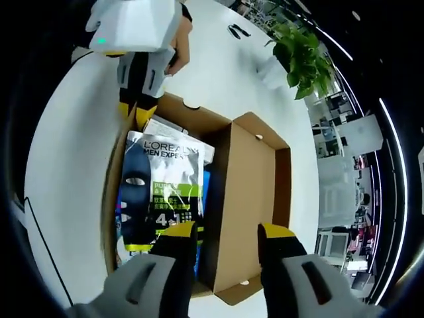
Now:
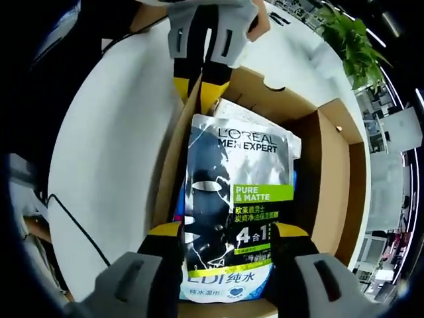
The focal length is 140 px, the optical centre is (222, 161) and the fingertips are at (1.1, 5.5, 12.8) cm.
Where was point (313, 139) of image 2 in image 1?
[224, 147]
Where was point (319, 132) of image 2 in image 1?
[229, 141]
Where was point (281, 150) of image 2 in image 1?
[192, 157]
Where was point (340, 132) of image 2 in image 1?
[262, 140]
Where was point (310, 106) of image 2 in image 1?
[224, 120]
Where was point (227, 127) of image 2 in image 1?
[151, 140]
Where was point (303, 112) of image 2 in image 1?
[218, 125]
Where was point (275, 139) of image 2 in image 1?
[187, 149]
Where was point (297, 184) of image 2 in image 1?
[210, 183]
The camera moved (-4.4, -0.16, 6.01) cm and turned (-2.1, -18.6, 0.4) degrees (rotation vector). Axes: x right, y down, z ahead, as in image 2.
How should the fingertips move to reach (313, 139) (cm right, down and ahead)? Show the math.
In image 1: (224, 147)
Lens distortion: too large to triangulate
Depth ≈ 15.6 cm
Right of the camera ≈ 12.1 cm
Down from the camera ≈ -3.0 cm
From the fingertips = (right, down, depth) - fingertips = (12.1, -3.0, 15.6) - (1.1, 5.5, 12.8) = (11.0, -8.5, 2.8) cm
Between the fingers? no
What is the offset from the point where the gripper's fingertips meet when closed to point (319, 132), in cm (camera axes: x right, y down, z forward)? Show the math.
In image 1: (229, 141)
Lens distortion: too large to triangulate
Depth ≈ 14.8 cm
Right of the camera ≈ 12.8 cm
Down from the camera ≈ -3.8 cm
From the fingertips = (right, down, depth) - fingertips = (12.8, -3.8, 14.8) - (1.1, 5.5, 12.8) = (11.7, -9.3, 2.0) cm
Between the fingers? no
